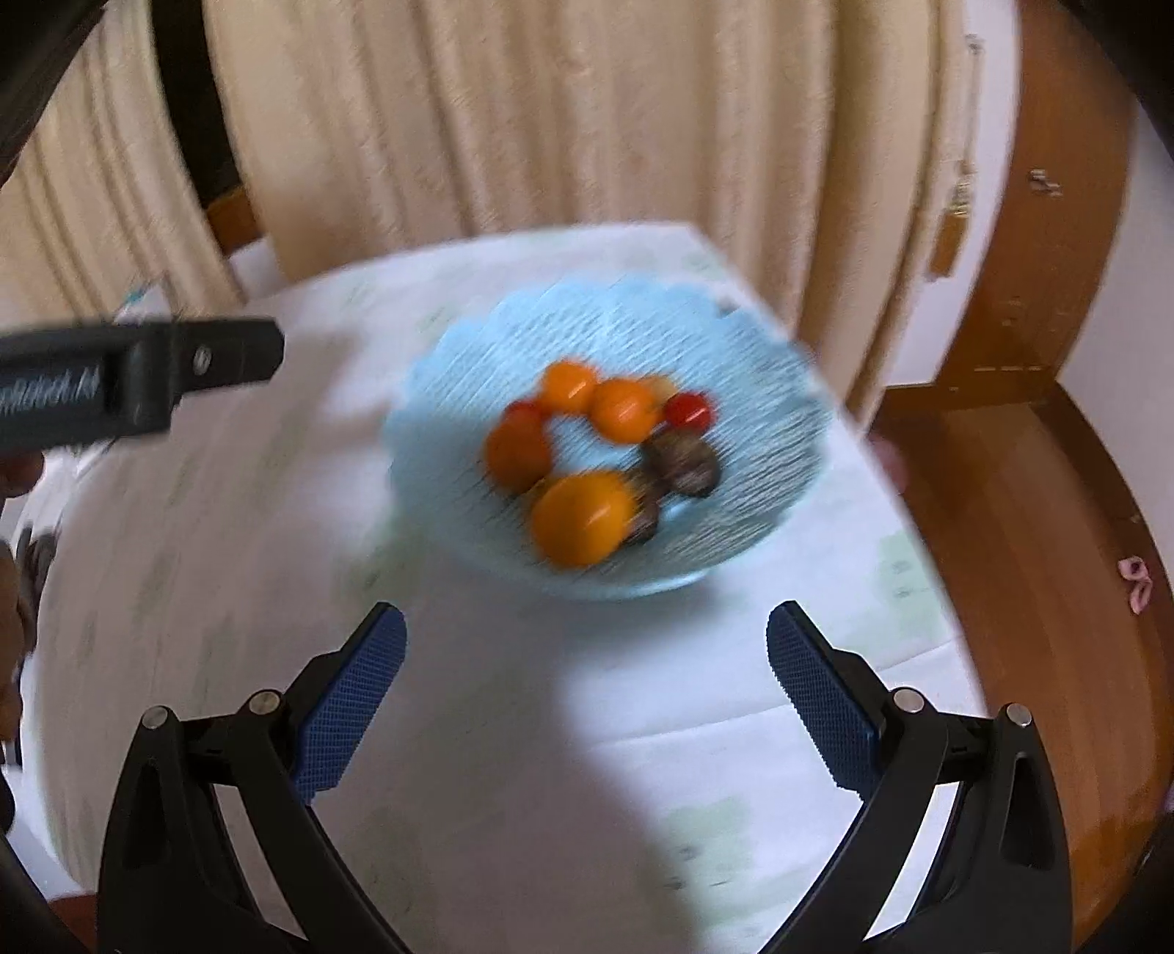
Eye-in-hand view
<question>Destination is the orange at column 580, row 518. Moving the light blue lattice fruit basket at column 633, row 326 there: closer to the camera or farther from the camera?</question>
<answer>closer</answer>
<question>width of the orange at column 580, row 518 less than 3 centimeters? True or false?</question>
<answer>false</answer>
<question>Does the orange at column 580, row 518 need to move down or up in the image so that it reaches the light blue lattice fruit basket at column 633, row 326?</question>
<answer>up</answer>
